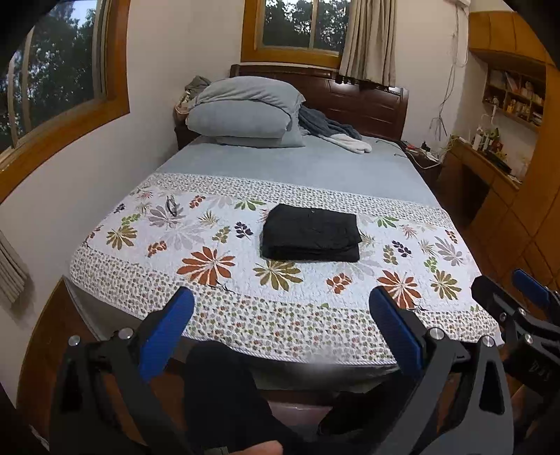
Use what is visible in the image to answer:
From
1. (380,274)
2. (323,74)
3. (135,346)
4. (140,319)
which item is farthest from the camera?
(323,74)

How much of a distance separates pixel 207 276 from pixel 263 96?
1.169 metres

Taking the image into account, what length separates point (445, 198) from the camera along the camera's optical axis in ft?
6.550

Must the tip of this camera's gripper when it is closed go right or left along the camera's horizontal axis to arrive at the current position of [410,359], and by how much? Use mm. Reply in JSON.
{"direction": "right", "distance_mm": 55}

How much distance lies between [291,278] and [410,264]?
0.444 metres

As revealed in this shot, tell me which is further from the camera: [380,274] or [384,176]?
[384,176]

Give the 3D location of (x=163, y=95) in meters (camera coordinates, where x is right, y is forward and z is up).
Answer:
(-1.103, 1.493, 1.241)

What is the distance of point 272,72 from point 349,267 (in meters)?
1.991

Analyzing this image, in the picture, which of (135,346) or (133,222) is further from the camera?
(133,222)

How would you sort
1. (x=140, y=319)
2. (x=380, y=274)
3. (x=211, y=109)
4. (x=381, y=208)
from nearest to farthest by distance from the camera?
(x=140, y=319)
(x=380, y=274)
(x=381, y=208)
(x=211, y=109)

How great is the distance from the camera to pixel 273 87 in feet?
3.952

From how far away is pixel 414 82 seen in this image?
1.533 metres

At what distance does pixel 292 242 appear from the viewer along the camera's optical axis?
2.129 ft

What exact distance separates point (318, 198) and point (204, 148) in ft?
2.922

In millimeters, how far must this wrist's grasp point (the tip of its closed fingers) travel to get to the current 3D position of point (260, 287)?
485

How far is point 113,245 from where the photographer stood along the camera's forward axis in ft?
1.976

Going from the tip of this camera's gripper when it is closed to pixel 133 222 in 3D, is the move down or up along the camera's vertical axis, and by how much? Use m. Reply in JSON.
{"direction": "up", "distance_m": 0.058}

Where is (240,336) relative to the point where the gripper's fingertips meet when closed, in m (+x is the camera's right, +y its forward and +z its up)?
(-0.101, 0.351, -0.235)

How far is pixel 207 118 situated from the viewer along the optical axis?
1.226m

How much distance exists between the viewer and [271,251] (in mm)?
680

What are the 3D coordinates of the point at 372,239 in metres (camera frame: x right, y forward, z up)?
(0.350, 0.780, -0.042)

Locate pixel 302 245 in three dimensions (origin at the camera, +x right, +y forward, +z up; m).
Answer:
(0.062, 0.645, -0.050)

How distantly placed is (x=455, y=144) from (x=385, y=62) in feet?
4.010

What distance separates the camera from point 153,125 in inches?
59.45

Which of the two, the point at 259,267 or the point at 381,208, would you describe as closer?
the point at 259,267

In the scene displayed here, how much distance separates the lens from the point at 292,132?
137.2cm

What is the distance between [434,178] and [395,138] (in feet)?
1.993
